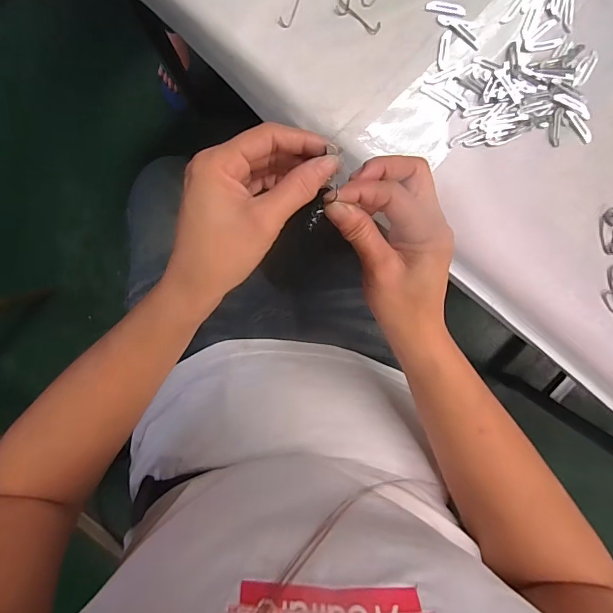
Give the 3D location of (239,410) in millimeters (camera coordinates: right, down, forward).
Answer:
(-59, 81, 354)

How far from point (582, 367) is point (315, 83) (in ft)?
1.145

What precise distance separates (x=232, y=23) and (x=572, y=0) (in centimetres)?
29.6

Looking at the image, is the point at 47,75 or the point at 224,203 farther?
the point at 47,75

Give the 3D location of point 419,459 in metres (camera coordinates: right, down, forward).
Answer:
(0.084, 0.114, 0.357)

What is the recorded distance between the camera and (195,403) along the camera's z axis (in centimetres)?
36.9

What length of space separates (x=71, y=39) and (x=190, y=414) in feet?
3.752

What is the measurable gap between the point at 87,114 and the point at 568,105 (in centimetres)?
117.1

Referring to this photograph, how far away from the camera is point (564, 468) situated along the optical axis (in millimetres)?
2088

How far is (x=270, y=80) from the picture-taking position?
331 mm

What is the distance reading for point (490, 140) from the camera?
0.358 metres

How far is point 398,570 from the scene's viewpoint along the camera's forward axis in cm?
22.4

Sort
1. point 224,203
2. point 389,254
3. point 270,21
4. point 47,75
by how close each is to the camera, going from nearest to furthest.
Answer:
point 224,203, point 389,254, point 270,21, point 47,75

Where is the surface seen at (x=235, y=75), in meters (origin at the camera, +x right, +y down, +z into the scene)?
(-0.065, -0.211, 0.340)

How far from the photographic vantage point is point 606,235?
0.388 meters

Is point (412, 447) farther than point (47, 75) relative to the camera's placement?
No

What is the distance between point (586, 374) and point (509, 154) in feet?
0.688

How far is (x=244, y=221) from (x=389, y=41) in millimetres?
247

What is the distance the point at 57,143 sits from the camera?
105.6 cm

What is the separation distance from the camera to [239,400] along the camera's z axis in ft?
1.169

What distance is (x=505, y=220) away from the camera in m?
0.376

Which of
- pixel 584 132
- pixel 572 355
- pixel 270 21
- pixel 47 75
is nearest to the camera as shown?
pixel 270 21

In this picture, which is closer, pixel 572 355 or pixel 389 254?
pixel 389 254
